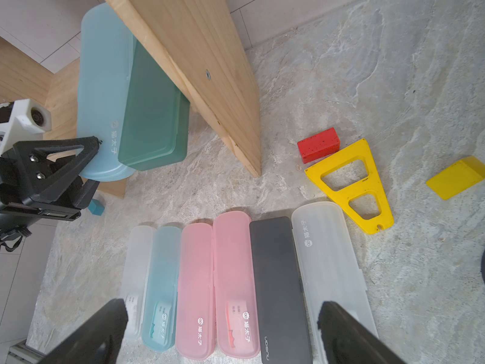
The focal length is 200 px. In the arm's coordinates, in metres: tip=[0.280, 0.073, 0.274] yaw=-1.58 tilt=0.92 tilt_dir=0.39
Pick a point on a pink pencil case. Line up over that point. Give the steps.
Pink pencil case: pixel (235, 302)
Where the gripper would land: (299, 286)
Gap right in the image ≈ -0.105 m
Gap up in the image ≈ -0.025 m
Image right, in the arm's axes = (cos(yaw), sin(yaw)) = (cos(-1.58), sin(-1.58)) = (-0.009, -1.000)
Image up, in the arm's axes = (-sin(yaw), cos(yaw)) = (1.000, -0.009)
Move = gap right · image right + gap up · image up = -0.105 · (-0.009, -1.000) + (-0.025) · (1.000, -0.009) = (-0.024, 0.105) m
New position = tip + move = (0.280, 0.073) + (-0.024, 0.105) = (0.256, 0.178) m
Length of the move = √((-0.024)² + 0.105²) = 0.108 m
Lined up already (within 0.02 m)? 0.108 ≥ 0.02, so no
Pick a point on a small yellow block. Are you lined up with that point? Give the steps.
Small yellow block: pixel (447, 186)
Where the gripper would land: (299, 286)
Gap right in the image ≈ 0.195 m
Gap up in the image ≈ 0.117 m
Image right, in the arm's axes = (cos(yaw), sin(yaw)) = (cos(-1.58), sin(-1.58)) = (-0.009, -1.000)
Image up, in the arm's axes = (-sin(yaw), cos(yaw)) = (1.000, -0.009)
Move = gap right · image right + gap up · image up = 0.195 · (-0.009, -1.000) + 0.117 · (1.000, -0.009) = (0.115, -0.196) m
New position = tip + move = (0.280, 0.073) + (0.115, -0.196) = (0.395, -0.123) m
Length of the move = √(0.115² + (-0.196)²) = 0.227 m
Lined up (within 0.02 m)? 0.227 ≥ 0.02, so no
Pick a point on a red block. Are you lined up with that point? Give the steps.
Red block: pixel (320, 146)
Where the gripper would land: (299, 286)
Gap right in the image ≈ 0.059 m
Gap up in the image ≈ 0.200 m
Image right, in the arm's axes = (cos(yaw), sin(yaw)) = (cos(-1.58), sin(-1.58)) = (-0.009, -1.000)
Image up, in the arm's axes = (-sin(yaw), cos(yaw)) = (1.000, -0.009)
Move = gap right · image right + gap up · image up = 0.059 · (-0.009, -1.000) + 0.200 · (1.000, -0.009) = (0.199, -0.061) m
New position = tip + move = (0.280, 0.073) + (0.199, -0.061) = (0.479, 0.012) m
Length of the move = √(0.199² + (-0.061)²) = 0.208 m
Lined up (within 0.02 m)? 0.208 ≥ 0.02, so no
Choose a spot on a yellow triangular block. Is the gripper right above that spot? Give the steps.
Yellow triangular block: pixel (358, 150)
Where the gripper would land: (299, 286)
Gap right in the image ≈ 0.110 m
Gap up in the image ≈ 0.185 m
Image right, in the arm's axes = (cos(yaw), sin(yaw)) = (cos(-1.58), sin(-1.58)) = (-0.009, -1.000)
Image up, in the arm's axes = (-sin(yaw), cos(yaw)) = (1.000, -0.009)
Move = gap right · image right + gap up · image up = 0.110 · (-0.009, -1.000) + 0.185 · (1.000, -0.009) = (0.184, -0.112) m
New position = tip + move = (0.280, 0.073) + (0.184, -0.112) = (0.464, -0.039) m
Length of the move = √(0.184² + (-0.112)²) = 0.215 m
Lined up (within 0.02 m)? 0.215 ≥ 0.02, so no
